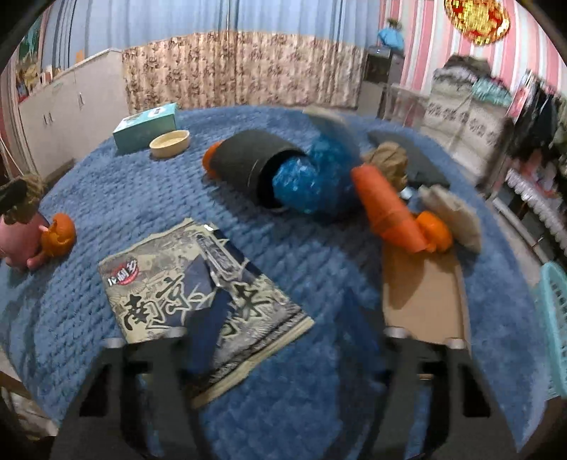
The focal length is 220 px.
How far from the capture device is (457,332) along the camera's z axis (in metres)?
0.107

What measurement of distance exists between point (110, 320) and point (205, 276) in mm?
81

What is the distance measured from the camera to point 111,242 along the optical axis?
0.490ft

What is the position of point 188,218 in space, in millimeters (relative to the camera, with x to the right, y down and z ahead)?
(-80, -11, 169)

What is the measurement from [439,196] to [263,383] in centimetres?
19.5

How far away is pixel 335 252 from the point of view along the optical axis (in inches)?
6.20

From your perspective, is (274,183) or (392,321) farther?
(274,183)

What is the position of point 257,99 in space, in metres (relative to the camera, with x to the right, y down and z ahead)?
(-0.310, -1.519, 2.164)

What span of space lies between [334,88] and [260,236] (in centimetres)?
293.2

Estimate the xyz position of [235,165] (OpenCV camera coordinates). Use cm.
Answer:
(-3.9, -5.3, 16.5)

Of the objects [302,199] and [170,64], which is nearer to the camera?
[302,199]

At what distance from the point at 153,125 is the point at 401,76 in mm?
2955

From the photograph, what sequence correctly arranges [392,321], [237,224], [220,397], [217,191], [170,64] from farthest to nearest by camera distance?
[170,64] → [217,191] → [237,224] → [392,321] → [220,397]

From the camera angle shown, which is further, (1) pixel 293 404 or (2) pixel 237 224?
(2) pixel 237 224

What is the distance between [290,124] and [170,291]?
12.42 inches

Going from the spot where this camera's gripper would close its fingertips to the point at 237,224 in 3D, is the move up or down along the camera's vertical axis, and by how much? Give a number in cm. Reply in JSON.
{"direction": "up", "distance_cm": 4.3}

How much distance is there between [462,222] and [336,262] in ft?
0.372

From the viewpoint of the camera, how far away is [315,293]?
0.134 m

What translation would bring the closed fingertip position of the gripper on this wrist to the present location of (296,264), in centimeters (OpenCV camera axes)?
(0.7, -1.4, 1.9)

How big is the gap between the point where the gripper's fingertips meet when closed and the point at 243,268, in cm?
2.9

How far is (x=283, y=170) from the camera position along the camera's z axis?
0.481 feet

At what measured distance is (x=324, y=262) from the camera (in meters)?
0.151

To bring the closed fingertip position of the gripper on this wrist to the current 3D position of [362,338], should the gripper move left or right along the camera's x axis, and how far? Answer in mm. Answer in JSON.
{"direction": "right", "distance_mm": 30}

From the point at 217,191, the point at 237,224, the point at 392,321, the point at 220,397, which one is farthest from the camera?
the point at 217,191

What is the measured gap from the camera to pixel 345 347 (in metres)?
0.110

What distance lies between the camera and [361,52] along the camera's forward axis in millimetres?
1975

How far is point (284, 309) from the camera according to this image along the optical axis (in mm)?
112
